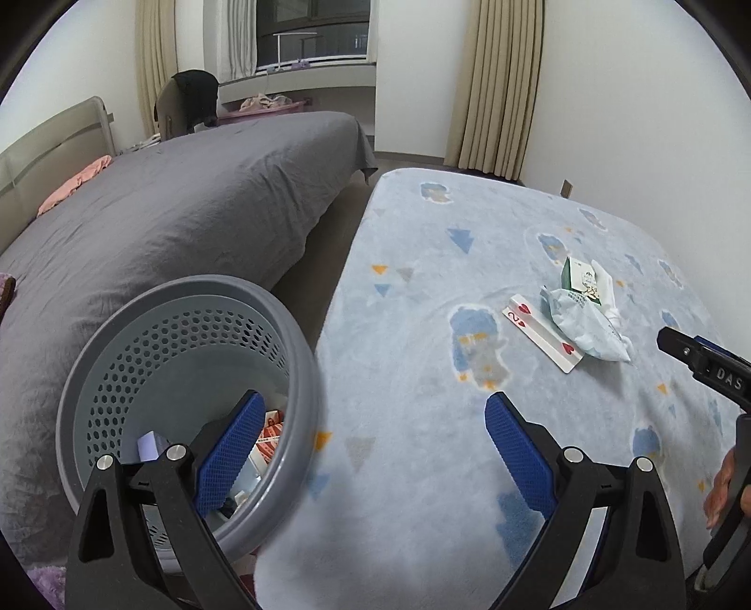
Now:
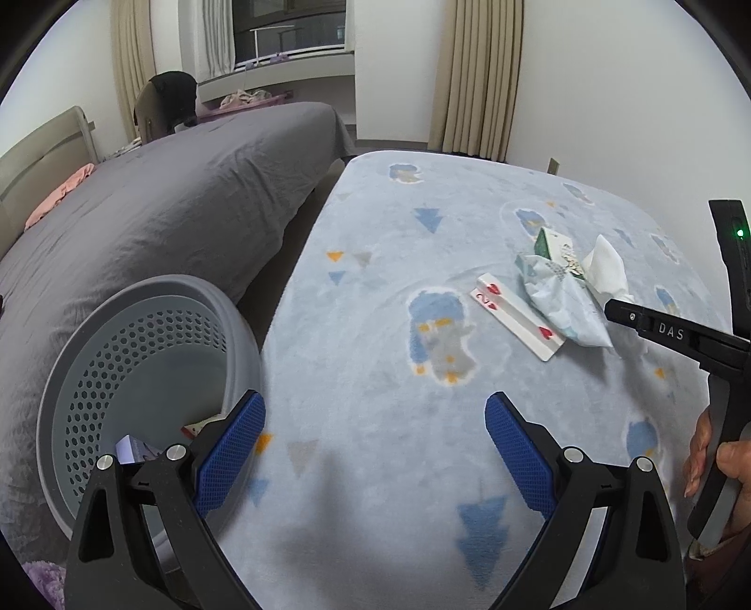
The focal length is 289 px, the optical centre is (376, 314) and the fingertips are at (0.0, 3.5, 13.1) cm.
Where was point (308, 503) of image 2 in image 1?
[366, 495]
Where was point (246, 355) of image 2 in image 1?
[304, 358]
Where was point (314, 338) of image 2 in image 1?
[367, 345]
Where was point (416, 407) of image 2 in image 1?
[461, 409]
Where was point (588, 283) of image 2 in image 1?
[603, 308]
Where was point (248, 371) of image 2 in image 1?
[308, 373]
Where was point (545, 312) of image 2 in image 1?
[571, 336]
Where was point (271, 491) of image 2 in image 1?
[330, 486]
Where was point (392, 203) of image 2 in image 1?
[427, 222]
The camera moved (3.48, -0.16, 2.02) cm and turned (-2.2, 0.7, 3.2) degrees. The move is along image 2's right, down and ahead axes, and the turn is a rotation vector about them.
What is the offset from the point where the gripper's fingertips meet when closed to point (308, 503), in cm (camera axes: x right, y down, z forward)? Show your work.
Match in image 1: (366, 495)
Lens distortion: too large to triangulate
Depth by eye: about 12.7 cm
Right of the camera: about -3.6 cm
Down from the camera: about 10.1 cm
Offset = (right, down, depth) - fingertips = (-3.6, 10.1, 12.7) - (0.0, 3.5, 13.1) = (-3.6, 6.6, -0.4) cm
Would closing now pinch that exact spot? no
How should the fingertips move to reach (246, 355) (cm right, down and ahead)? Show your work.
Match in image 1: (304, 358)
Lens distortion: too large to triangulate
Depth by eye: about 16.9 cm
Right of the camera: about -8.3 cm
Down from the camera: about 2.6 cm
Offset = (right, down, depth) - fingertips = (-8.3, 2.6, 16.9) - (0.0, 3.5, 13.1) = (-8.3, -0.9, 3.8) cm
Would closing now pinch that exact spot? no
